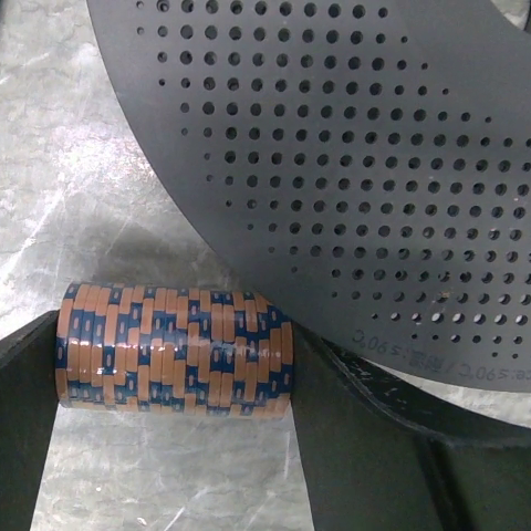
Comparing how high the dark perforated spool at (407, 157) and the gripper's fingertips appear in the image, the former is higher.
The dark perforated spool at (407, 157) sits 8.2 centimeters from the gripper's fingertips.
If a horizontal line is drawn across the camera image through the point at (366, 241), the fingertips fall below it.
